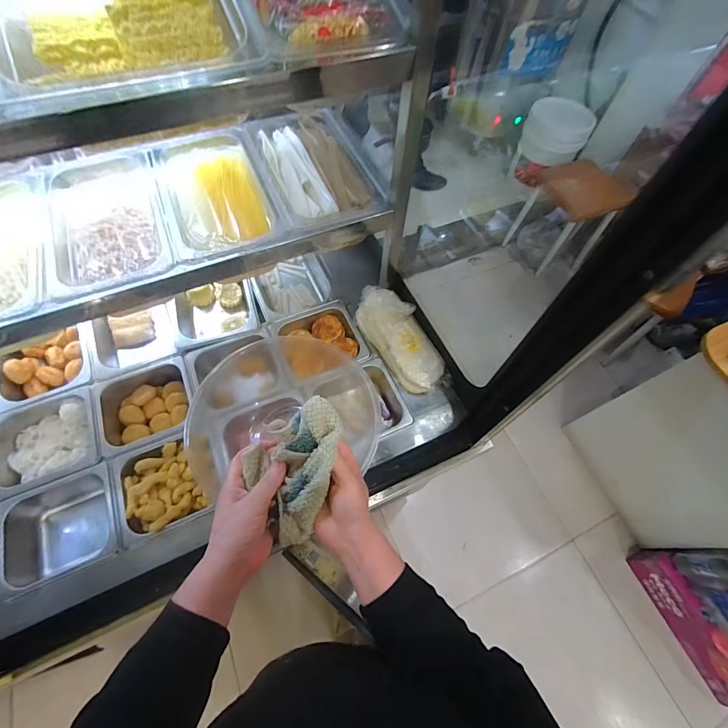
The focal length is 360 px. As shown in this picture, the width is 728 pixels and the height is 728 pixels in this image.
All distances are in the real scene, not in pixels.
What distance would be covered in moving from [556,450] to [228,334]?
1226 millimetres

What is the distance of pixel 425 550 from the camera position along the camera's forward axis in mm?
1273

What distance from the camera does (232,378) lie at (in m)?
0.776

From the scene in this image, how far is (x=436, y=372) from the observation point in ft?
2.301

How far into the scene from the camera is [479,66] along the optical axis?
1838mm

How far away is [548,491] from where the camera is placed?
134.0 cm

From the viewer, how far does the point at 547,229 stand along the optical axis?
5.734 feet

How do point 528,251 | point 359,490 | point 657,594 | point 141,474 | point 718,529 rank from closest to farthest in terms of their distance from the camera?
point 359,490 → point 141,474 → point 718,529 → point 657,594 → point 528,251

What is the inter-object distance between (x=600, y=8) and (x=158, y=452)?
7.987 feet

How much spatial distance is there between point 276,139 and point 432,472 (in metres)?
0.700

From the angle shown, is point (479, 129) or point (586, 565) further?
point (479, 129)

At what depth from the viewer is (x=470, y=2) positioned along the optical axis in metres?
1.678

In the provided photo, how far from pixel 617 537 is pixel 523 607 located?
415mm

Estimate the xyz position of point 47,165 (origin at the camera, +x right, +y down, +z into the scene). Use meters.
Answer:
(-0.606, -0.381, 0.695)

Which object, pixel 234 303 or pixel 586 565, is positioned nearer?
pixel 234 303

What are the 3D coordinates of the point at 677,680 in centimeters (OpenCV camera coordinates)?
(98.6, 99.5, 114.1)

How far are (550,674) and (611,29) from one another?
268.6 cm

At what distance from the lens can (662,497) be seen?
1.189 m

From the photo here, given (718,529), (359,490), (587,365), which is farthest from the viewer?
(587,365)

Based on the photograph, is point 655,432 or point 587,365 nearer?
point 655,432

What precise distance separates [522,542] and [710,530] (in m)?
0.527

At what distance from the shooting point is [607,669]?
1149 millimetres

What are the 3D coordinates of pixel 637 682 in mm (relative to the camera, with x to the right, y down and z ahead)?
(855, 995, 1133)
